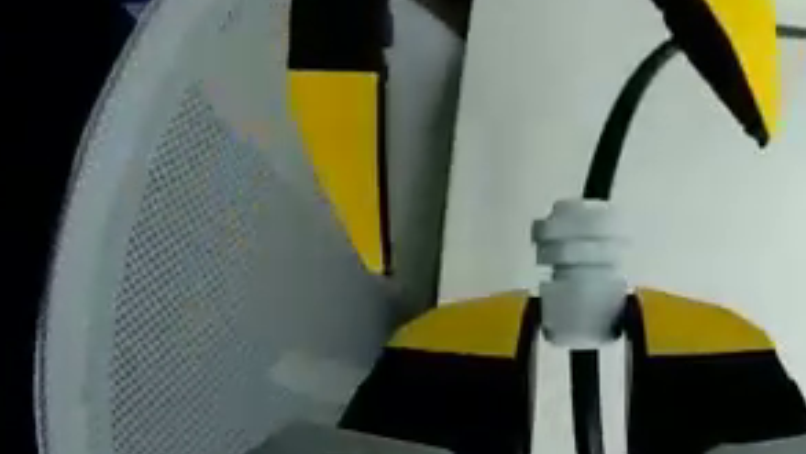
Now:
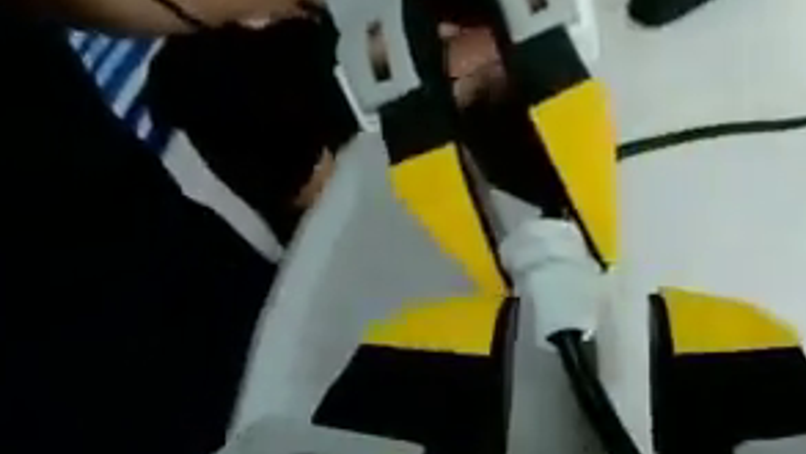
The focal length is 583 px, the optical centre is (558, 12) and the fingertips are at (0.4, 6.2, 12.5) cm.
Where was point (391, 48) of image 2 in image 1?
out of view
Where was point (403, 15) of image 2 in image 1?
out of view
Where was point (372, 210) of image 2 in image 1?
[249, 6]
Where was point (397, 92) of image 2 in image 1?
out of view
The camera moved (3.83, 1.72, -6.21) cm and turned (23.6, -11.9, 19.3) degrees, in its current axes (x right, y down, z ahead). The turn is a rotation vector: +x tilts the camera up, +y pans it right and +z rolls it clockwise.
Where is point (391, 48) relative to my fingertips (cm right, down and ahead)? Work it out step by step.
Same point in image 1: out of view, so can't triangulate
Depth by eye ≈ 18.2 cm
Right of the camera ≈ -5.4 cm
Down from the camera ≈ 1.2 cm
From the fingertips = (right, down, depth) - fingertips = (-5.4, 1.2, 18.2) - (0.4, 6.2, 12.5) = (-5.8, -5.0, 5.7) cm
Is that point where the fingertips would close? no
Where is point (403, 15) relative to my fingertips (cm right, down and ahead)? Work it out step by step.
Same point in image 1: out of view, so can't triangulate
Depth by eye ≈ 19.0 cm
Right of the camera = (x - centre x) · depth / focal length = (403 - 558) · 19.0 / 583 = -5.1 cm
Down from the camera = (y - centre y) · depth / focal length = (15 - 12) · 19.0 / 583 = 0.1 cm
From the fingertips = (right, down, depth) - fingertips = (-5.1, 0.1, 19.0) - (0.4, 6.2, 12.5) = (-5.5, -6.1, 6.5) cm
Is that point where the fingertips would close? no
